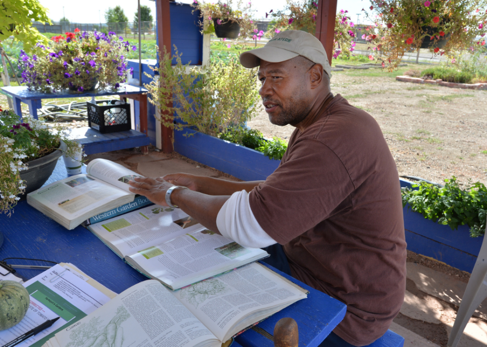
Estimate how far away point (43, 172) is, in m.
1.556
